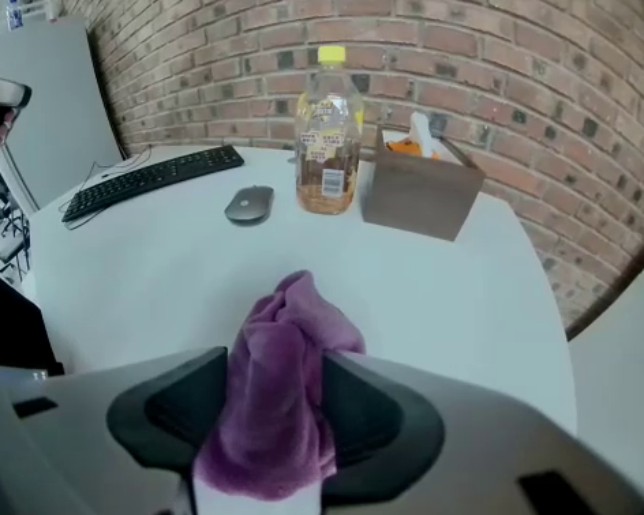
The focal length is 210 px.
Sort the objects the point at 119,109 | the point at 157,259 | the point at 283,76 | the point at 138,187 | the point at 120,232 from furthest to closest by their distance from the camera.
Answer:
the point at 119,109 > the point at 283,76 > the point at 138,187 > the point at 120,232 > the point at 157,259

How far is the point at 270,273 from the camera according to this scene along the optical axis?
20.4 cm

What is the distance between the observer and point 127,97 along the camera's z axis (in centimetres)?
50.8

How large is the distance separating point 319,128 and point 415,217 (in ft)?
0.52

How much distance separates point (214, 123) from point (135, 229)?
0.50 metres

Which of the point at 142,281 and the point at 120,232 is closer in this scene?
the point at 142,281

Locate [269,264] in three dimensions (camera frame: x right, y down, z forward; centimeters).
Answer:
(-5.5, 0.8, 21.2)

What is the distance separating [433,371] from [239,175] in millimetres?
437

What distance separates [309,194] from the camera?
10.39 inches

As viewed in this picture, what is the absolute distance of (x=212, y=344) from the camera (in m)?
0.14

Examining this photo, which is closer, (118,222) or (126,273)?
(126,273)

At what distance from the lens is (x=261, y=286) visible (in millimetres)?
191

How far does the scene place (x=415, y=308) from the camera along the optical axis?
189mm

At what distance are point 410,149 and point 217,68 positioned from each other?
0.58m

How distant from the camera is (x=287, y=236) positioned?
248 mm

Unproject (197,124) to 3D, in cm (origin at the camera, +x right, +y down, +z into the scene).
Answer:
(-41.4, -47.0, 54.7)

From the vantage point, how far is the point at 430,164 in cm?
21.1
